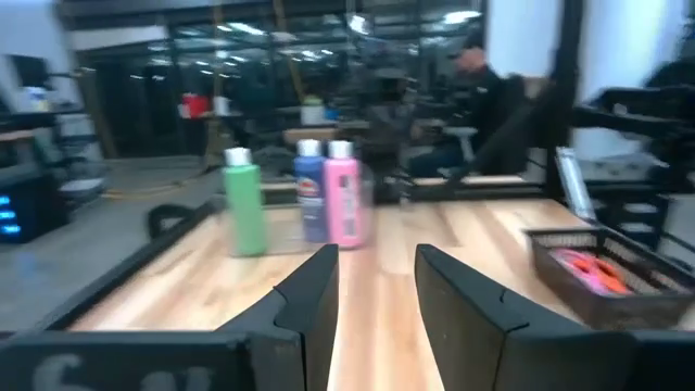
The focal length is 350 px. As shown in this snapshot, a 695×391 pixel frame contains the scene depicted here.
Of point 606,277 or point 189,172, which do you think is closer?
point 606,277

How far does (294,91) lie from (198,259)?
438.5cm

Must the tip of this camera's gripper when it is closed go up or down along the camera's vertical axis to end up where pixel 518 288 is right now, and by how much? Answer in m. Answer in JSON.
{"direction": "down", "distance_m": 0.092}

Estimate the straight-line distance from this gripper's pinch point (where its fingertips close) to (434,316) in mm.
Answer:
26

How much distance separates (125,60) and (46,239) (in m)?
2.80

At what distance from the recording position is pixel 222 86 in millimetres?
4679

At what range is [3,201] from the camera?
109.15 inches

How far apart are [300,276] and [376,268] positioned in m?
0.43

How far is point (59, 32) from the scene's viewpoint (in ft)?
13.94

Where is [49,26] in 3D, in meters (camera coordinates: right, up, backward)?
(-3.583, 2.054, -4.148)

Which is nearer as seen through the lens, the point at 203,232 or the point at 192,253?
the point at 192,253

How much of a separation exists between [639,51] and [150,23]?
5.51m

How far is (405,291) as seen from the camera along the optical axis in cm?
44.1

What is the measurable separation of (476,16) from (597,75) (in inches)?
54.63

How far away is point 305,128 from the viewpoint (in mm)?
2143

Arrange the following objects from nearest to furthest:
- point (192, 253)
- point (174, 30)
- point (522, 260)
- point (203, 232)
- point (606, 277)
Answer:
point (606, 277) → point (522, 260) → point (192, 253) → point (203, 232) → point (174, 30)

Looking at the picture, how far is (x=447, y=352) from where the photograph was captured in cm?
8.2

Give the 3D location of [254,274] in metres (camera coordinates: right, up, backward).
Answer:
(-0.137, -0.108, -0.503)

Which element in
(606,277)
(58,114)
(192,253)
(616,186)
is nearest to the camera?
(606,277)

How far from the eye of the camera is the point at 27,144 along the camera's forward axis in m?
3.17

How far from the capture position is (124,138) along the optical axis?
4.88m

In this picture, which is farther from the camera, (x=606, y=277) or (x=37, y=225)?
(x=37, y=225)

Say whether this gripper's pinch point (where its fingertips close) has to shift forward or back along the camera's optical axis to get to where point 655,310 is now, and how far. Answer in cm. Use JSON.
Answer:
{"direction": "forward", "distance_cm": 22.3}

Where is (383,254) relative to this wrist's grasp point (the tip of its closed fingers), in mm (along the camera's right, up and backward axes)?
(41, -66, -428)

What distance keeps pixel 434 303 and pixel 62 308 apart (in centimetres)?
49.3

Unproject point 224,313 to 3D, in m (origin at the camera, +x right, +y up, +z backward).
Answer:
(-0.150, -0.136, -0.417)

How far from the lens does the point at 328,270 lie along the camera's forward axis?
85mm
